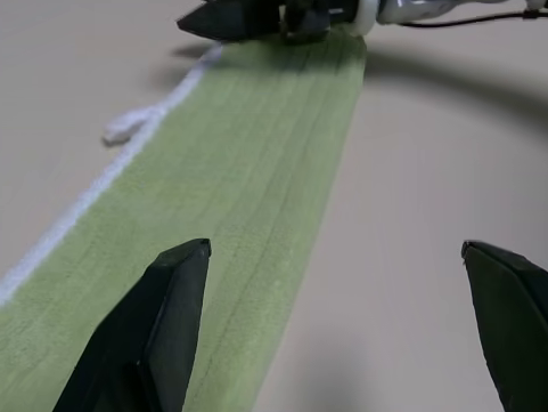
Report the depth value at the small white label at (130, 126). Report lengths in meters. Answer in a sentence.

In this image, the depth of the small white label at (130, 126) is roughly 0.276 m.

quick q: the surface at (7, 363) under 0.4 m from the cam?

yes

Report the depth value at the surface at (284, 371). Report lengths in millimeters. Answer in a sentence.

Seen from the camera, the surface at (284, 371) lies at a depth of 189 mm.

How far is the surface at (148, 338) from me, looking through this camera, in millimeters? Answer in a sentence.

From where the picture was taken, the surface at (148, 338) is about 81 mm away.

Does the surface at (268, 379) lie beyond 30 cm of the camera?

no

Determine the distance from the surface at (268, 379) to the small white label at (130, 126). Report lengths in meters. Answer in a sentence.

As the crow flies, the surface at (268, 379) to the small white label at (130, 126) is 0.172 m.

